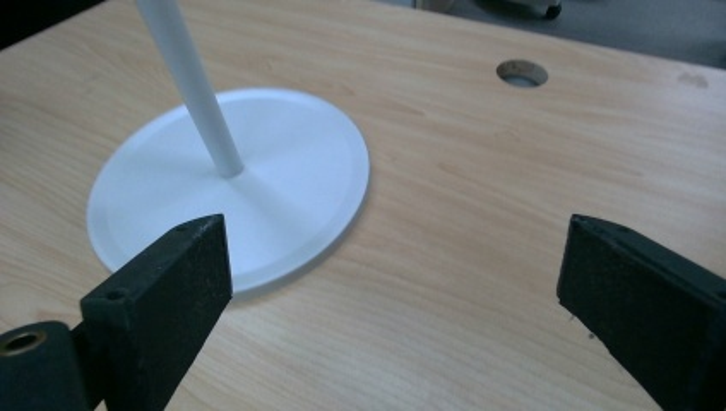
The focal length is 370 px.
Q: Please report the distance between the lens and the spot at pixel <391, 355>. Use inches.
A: 8.1
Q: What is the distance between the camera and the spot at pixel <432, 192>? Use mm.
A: 276
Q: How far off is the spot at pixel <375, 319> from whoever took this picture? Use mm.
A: 218
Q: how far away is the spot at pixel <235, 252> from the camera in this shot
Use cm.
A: 24.1
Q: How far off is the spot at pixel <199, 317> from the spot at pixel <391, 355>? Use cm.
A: 14.7
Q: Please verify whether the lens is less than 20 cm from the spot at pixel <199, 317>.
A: yes
